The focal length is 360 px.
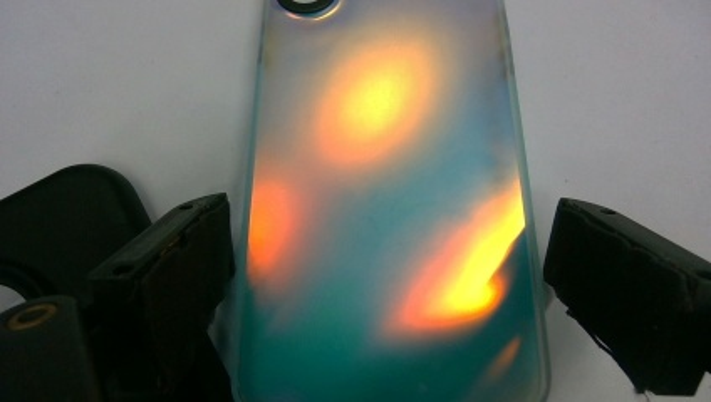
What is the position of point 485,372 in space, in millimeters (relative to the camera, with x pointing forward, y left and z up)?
(90, -33, -43)

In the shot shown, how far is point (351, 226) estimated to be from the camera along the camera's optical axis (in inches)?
3.93

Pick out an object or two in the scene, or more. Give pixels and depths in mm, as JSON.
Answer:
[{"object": "black case", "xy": [66, 218], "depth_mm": 89}, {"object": "phone", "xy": [386, 218], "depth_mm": 101}]

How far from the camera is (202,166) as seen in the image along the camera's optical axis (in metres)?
0.104

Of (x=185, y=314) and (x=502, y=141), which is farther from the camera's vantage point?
(x=502, y=141)

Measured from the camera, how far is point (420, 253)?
0.322 feet

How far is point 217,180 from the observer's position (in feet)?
0.337

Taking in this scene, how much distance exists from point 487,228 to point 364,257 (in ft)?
0.115

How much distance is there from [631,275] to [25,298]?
128mm

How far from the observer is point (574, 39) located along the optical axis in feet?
0.393

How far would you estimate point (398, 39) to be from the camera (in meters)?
0.117

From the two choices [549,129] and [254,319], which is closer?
[254,319]

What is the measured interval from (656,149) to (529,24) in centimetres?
5.6

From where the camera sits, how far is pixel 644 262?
0.061 metres

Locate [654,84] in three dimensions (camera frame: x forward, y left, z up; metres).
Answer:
(0.116, -0.096, 0.037)

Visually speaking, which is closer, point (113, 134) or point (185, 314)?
point (185, 314)

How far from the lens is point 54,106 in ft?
0.354
